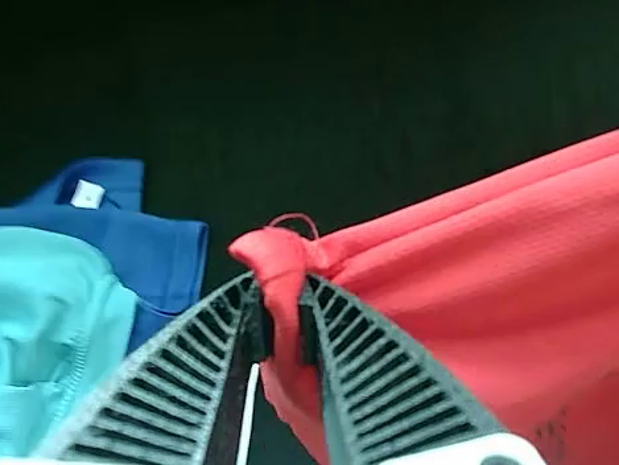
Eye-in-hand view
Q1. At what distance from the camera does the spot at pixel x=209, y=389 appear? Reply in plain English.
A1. The picture puts the spot at pixel x=209, y=389 at a depth of 3.9 inches.

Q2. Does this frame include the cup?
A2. no

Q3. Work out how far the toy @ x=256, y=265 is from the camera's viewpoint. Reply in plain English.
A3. I'd need a view that shows the toy, and this one doesn't.

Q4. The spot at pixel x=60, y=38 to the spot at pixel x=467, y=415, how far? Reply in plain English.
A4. The estimated distance from the spot at pixel x=467, y=415 to the spot at pixel x=60, y=38 is 17.9 inches.

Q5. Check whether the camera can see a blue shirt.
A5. yes

